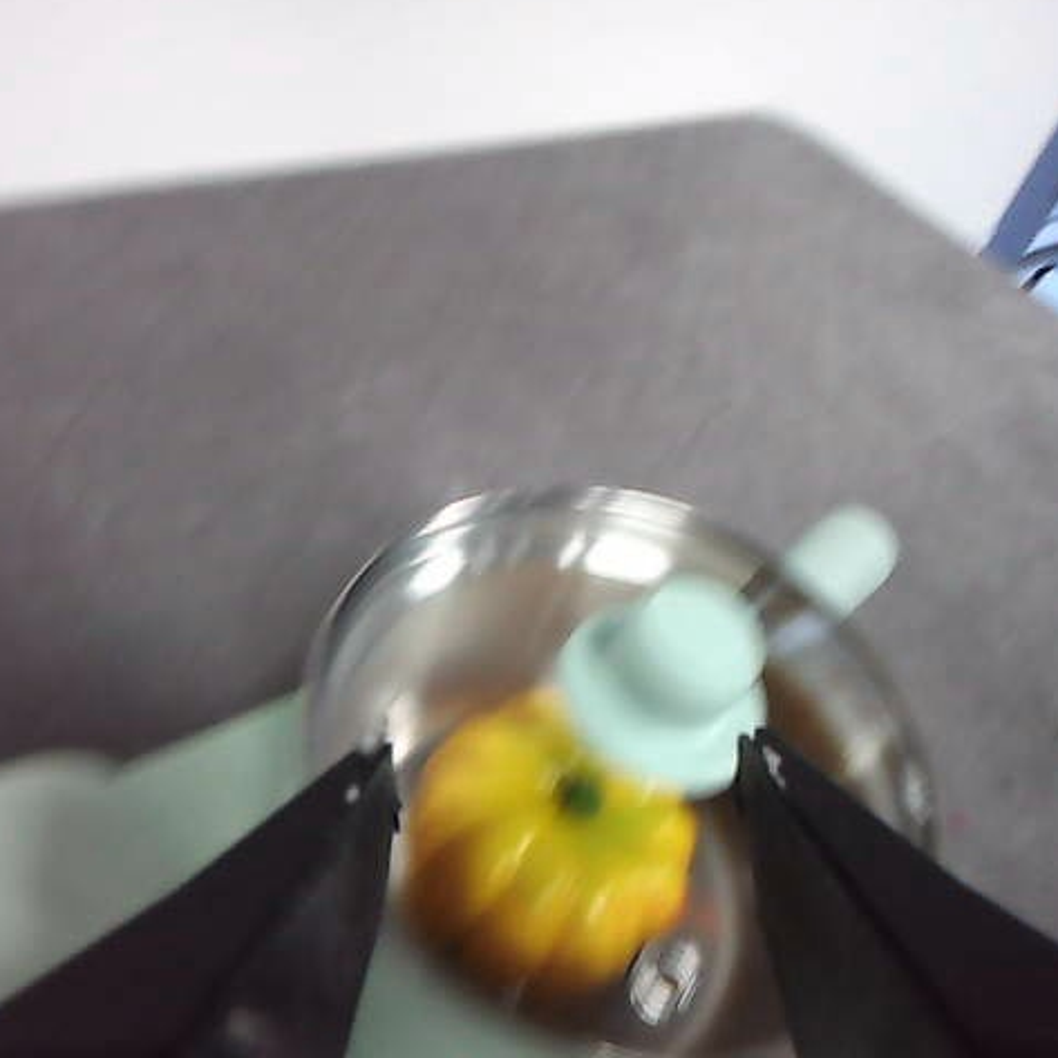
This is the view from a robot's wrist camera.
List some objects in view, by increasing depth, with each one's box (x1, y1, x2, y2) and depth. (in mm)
light green plastic object: [557, 575, 765, 796], 218 mm
yellow pumpkin: [407, 691, 696, 993], 259 mm
metal bowl: [309, 488, 933, 1056], 284 mm
light green plastic object: [783, 506, 899, 620], 344 mm

